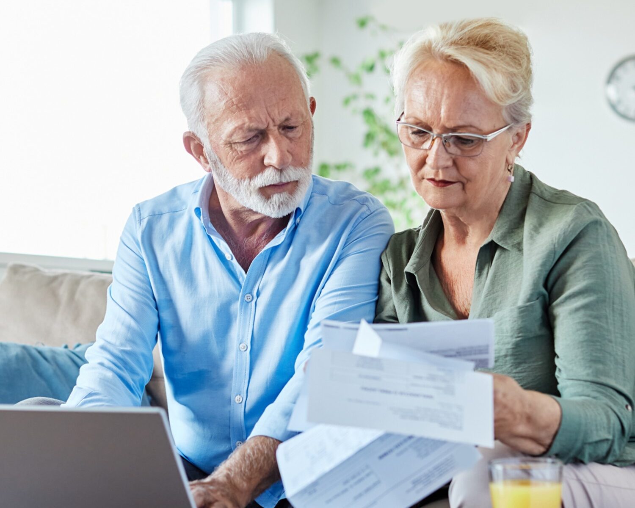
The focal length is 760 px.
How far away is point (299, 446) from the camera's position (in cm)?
98

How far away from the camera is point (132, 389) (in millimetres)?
1692

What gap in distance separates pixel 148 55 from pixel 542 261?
3125 mm

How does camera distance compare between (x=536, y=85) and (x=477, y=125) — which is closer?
(x=477, y=125)

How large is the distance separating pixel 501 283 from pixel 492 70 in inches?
15.2

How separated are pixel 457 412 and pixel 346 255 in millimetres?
832

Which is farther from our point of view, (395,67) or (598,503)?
(395,67)

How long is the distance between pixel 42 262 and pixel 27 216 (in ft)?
0.70

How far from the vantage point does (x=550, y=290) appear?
51.8 inches

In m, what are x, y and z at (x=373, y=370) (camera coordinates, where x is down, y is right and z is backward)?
(0.13, 0.06, -0.85)

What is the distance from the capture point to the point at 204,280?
68.5 inches

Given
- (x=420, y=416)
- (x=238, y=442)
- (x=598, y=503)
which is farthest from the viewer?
(x=238, y=442)

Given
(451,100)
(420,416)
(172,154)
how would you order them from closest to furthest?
(420,416)
(451,100)
(172,154)

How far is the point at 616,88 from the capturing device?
4188 mm

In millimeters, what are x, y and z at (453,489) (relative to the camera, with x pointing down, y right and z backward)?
(352, 203, -1137)

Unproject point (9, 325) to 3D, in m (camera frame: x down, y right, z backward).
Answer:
(0.23, -0.99, -2.44)

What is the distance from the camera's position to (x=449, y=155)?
56.1 inches

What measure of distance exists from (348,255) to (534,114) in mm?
3057

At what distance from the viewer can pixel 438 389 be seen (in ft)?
2.80

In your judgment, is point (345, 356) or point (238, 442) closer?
point (345, 356)

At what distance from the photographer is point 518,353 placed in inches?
52.0

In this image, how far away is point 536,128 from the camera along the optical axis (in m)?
4.32

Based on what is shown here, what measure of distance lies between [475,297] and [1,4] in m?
2.71
